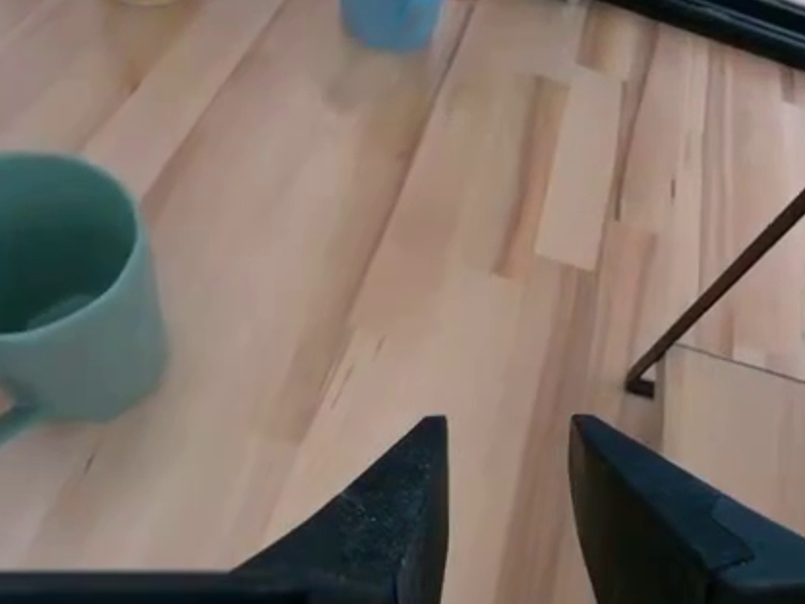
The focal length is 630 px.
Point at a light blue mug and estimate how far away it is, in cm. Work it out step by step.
Pixel: (389, 6)
Edge pixels: (343, 14), (438, 14)
Apparent size = 438 - 343 = 95 px
Actual size ≈ 7.0 cm
Depth = focal length × actual size / apparent size = 630 × 7.0 / 95 = 46.4 cm
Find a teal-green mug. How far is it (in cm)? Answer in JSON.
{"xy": [10, 271], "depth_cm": 28.0}
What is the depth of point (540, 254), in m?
0.402
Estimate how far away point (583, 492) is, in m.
0.096
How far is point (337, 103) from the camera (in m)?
0.432
